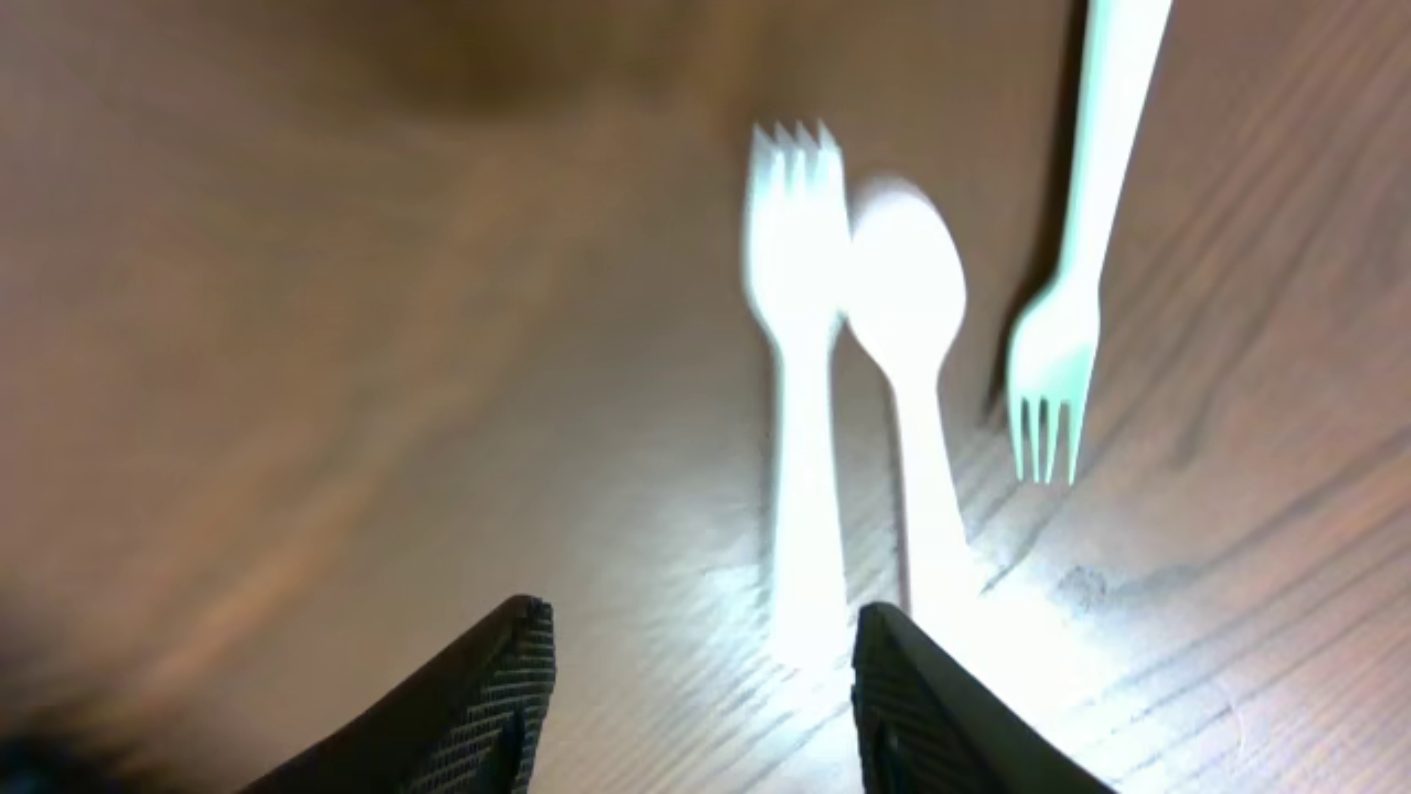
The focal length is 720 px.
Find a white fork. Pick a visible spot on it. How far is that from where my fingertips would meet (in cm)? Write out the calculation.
Where the fingertips would meet: at (697, 656), depth ≈ 9.5 cm
White fork: at (796, 201), depth ≈ 19.9 cm
Forward = object depth - fingertip depth = 19.9 - 9.5 = 10.4 cm
Right of the fingertips ≈ 2.7 cm
Down from the fingertips ≈ -8.8 cm
Total distance = sqrt(forward^2 + right^2 + down^2) = sqrt(10.4^2 + 2.7^2 + (-8.8)^2) = 13.9 cm
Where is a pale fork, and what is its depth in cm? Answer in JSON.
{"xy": [1061, 320], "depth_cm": 20.3}
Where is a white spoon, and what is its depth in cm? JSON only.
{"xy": [905, 298], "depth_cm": 20.5}
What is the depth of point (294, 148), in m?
0.20
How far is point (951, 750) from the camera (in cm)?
6.4
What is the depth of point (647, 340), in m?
0.21
